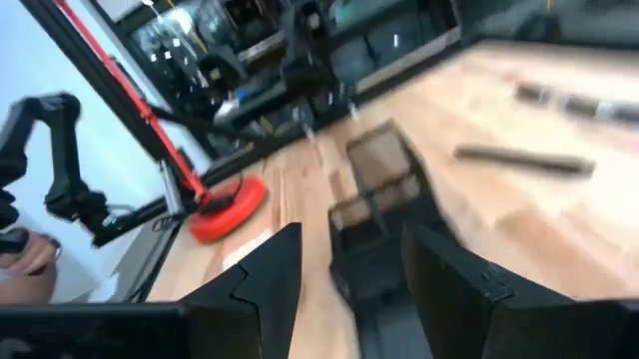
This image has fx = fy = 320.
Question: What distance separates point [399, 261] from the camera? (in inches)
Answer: About 12.2 inches.

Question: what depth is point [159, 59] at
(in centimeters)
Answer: About 332.9 centimeters.

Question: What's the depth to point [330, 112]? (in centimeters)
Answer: About 71.4 centimeters.

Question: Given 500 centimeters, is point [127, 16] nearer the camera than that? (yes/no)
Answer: Yes.

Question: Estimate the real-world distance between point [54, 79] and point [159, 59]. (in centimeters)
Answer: About 94.8 centimeters.

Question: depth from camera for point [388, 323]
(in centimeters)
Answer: About 26.4 centimeters.

